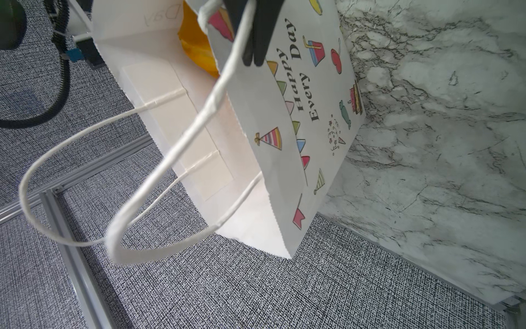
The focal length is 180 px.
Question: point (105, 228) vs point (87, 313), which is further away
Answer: point (105, 228)

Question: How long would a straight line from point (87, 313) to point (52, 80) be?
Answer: about 0.661 meters

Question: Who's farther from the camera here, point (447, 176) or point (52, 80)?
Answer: point (52, 80)

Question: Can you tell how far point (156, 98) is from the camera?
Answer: about 0.179 meters

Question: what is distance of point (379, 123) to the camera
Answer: about 0.290 meters

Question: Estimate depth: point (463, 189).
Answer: about 0.265 meters

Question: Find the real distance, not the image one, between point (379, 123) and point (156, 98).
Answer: about 0.314 meters

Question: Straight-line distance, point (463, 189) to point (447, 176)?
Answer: about 0.025 meters

